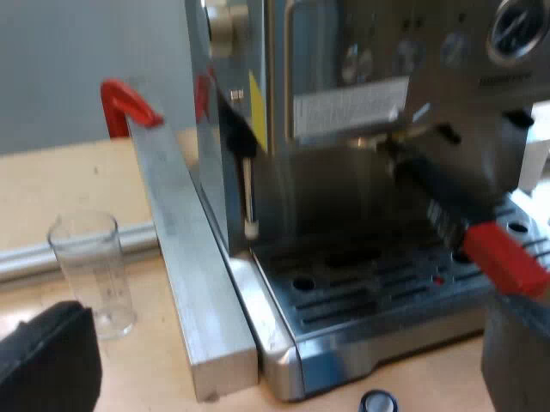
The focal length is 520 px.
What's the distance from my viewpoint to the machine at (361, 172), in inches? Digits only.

18.0

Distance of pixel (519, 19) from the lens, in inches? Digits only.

11.7

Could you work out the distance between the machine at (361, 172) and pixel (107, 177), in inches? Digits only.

13.7

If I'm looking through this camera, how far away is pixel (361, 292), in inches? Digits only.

16.9

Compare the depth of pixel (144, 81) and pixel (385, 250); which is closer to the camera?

pixel (385, 250)

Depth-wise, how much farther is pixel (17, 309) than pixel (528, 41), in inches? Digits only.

7.1

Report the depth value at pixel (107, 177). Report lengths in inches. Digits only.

25.8

